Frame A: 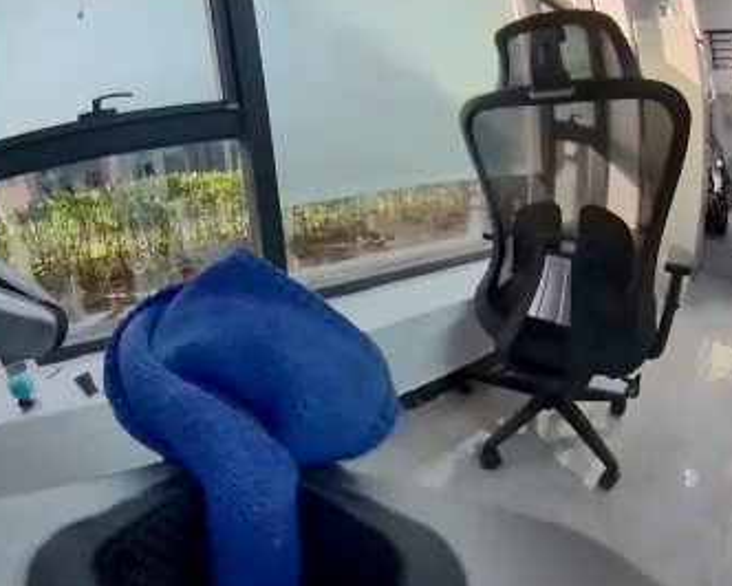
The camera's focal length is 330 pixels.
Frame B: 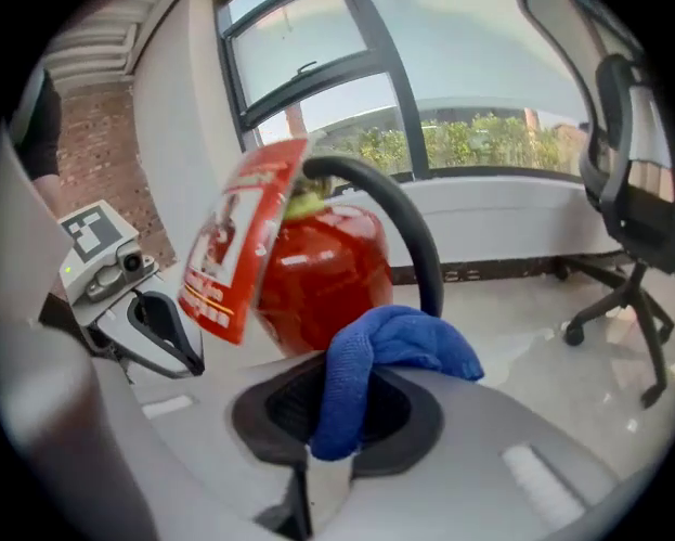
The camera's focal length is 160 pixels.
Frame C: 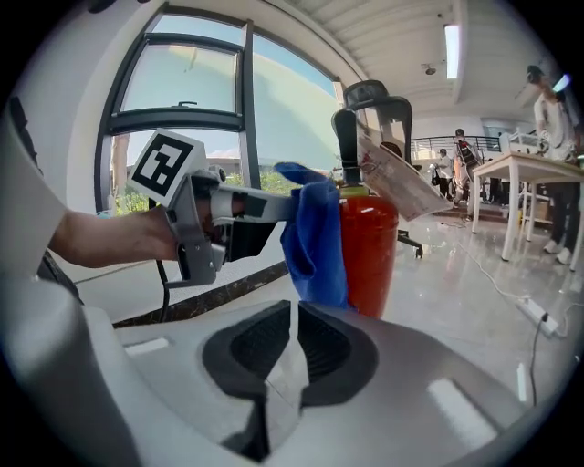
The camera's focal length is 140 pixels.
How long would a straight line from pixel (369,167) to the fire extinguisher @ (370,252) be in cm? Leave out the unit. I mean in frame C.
11.1
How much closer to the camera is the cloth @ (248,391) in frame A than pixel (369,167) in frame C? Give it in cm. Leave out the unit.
7.3
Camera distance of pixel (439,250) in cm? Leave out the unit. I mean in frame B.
55.3
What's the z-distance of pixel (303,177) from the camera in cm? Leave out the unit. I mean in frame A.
113.7
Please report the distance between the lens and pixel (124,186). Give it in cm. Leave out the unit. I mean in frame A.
81.5
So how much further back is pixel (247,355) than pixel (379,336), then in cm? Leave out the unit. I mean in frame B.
45.5
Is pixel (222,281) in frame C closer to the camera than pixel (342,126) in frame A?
Yes
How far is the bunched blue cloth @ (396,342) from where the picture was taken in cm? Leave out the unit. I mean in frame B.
8.4
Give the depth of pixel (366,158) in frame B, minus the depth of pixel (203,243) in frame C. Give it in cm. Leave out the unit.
65.6
